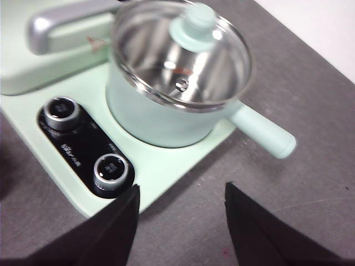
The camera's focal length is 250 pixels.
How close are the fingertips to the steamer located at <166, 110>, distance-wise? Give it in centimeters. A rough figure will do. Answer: 13
